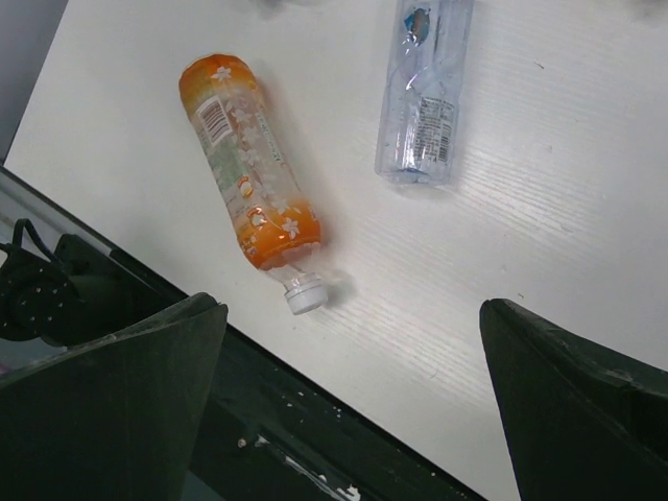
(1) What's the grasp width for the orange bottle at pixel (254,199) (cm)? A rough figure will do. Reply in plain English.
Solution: The span of the orange bottle at pixel (254,199) from edge to edge is 6 cm.
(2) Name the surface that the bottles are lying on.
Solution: A white tabletop
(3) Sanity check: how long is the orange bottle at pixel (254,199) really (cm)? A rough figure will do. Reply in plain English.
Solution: At full length, the orange bottle at pixel (254,199) measures close to 22 cm.
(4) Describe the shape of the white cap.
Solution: Short and cylindrical
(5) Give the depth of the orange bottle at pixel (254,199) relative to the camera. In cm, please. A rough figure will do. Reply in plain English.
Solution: Along the camera's viewing axis, the orange bottle at pixel (254,199) is 33 cm out.
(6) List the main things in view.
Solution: An orange-patterned bottle with a white cap, a clear plastic bottle, a white tabletop and dark gripper fingers are in view.
